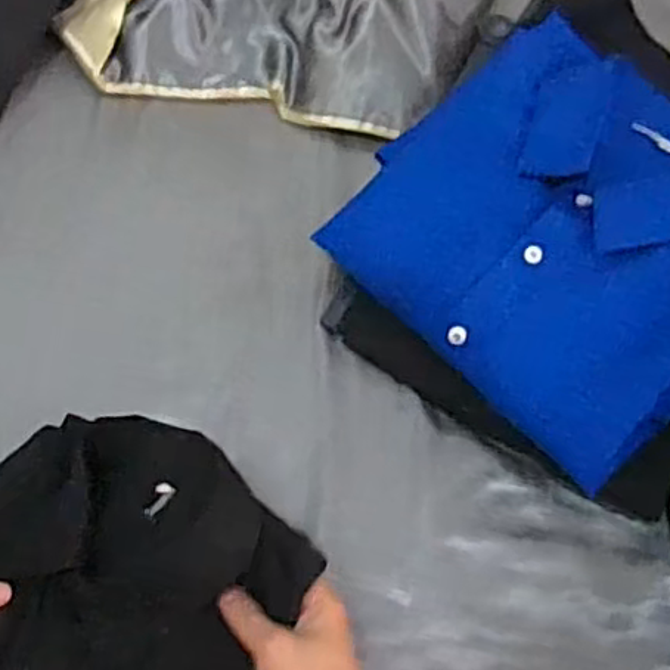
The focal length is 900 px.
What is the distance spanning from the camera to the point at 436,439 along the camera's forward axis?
0.658 meters

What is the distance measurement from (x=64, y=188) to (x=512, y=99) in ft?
1.176

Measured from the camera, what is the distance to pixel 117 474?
0.562 meters

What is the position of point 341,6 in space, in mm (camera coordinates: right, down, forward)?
(3, -272, 778)

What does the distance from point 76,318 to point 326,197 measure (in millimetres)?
222

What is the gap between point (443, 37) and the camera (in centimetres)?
78.4

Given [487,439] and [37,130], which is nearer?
[487,439]

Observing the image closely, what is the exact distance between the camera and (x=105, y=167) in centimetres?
74.4

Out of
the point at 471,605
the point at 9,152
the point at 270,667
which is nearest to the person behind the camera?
the point at 270,667

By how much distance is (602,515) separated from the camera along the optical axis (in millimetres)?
638

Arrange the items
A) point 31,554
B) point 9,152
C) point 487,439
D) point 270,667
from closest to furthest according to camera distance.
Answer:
point 270,667 → point 31,554 → point 487,439 → point 9,152

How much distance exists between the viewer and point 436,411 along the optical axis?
2.191ft

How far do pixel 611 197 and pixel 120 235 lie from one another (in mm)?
372

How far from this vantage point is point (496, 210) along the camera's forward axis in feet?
2.195

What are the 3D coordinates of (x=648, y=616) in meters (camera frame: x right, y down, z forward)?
(0.208, 0.188, 0.610)

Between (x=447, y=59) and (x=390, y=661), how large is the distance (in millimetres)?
491

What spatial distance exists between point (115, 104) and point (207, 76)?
8.1cm

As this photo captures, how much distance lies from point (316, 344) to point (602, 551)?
0.248 metres

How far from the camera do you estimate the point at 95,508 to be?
55.4 cm

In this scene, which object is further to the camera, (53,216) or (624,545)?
(53,216)

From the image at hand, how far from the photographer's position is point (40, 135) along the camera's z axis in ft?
2.445

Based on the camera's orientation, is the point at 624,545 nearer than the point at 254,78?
Yes

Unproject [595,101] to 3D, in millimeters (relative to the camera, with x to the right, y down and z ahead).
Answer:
(194, -174, 714)
